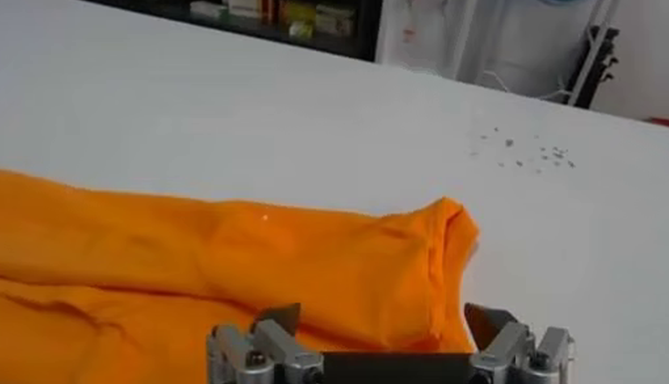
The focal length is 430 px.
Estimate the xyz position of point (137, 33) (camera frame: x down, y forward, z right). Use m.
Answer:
(-0.221, 0.626, -0.275)

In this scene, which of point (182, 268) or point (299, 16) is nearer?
point (182, 268)

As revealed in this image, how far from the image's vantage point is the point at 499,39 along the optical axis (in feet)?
5.634

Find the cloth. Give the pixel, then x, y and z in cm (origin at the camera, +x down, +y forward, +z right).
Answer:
(266, 262), at (4.8, 29.4, -4.5)

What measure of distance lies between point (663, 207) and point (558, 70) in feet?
5.043

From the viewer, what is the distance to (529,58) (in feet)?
5.660

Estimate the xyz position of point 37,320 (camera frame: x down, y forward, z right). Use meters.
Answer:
(0.074, 0.253, -0.170)

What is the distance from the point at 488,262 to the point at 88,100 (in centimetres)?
42.5

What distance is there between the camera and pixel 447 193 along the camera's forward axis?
0.388 meters

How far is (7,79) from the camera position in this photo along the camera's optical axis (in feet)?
1.585

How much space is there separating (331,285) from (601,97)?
192.5cm

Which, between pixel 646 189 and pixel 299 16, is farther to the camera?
pixel 299 16

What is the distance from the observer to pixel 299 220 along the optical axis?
33.0cm

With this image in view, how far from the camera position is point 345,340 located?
0.258 meters

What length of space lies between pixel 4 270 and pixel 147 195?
99mm

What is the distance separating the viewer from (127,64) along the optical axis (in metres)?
0.543

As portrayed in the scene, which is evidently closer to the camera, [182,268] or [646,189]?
[182,268]

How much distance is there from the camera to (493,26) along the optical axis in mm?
1684
